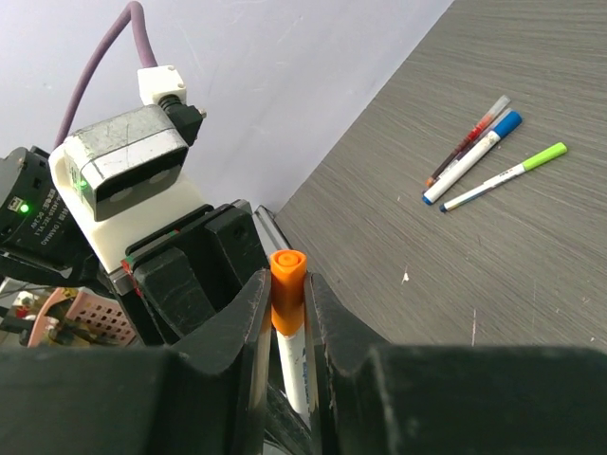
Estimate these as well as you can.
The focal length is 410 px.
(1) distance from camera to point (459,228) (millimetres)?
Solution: about 470 mm
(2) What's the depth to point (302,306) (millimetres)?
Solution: about 142 mm
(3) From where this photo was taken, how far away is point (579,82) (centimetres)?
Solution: about 44.9 cm
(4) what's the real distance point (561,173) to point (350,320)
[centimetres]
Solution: about 41.1 cm
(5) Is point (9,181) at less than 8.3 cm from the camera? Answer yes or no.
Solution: no
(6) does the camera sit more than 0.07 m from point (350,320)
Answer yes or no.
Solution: yes
